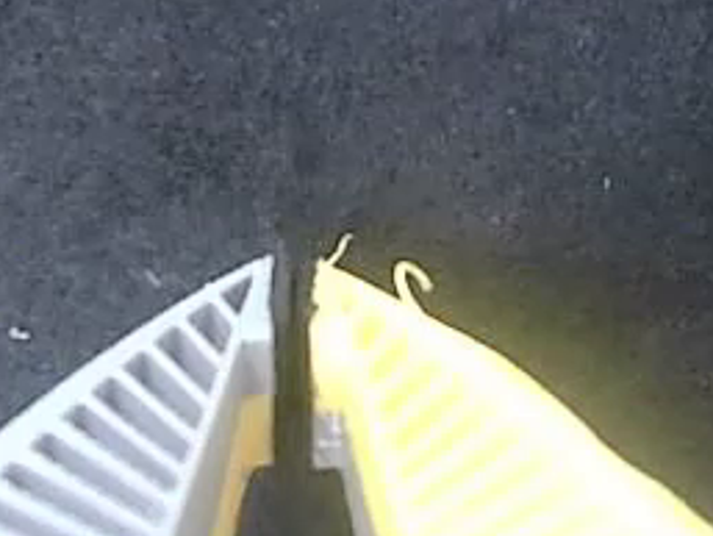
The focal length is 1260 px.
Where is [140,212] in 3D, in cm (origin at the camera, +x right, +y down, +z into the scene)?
(-2.3, -0.6, 13.7)

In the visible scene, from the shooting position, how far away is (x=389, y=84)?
0.450 ft

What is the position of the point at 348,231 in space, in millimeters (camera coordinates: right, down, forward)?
(-1, -4, 140)

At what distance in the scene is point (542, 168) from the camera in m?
0.139

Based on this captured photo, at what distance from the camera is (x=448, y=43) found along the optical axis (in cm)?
13.6

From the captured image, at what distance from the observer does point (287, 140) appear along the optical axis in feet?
0.454

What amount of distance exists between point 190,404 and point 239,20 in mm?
46

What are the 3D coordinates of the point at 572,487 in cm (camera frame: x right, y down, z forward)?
(1.6, 1.6, 9.5)

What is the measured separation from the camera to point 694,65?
0.137m

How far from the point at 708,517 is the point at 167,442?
6.6 cm

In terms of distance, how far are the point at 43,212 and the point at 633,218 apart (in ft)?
0.211

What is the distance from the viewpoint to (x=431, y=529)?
95 millimetres

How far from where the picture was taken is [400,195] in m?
0.139

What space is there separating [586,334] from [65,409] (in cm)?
6.0

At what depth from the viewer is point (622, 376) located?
14.1 centimetres

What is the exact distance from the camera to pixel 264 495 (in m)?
0.136

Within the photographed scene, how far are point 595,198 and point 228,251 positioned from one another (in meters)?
0.041

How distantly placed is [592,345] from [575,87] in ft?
0.094
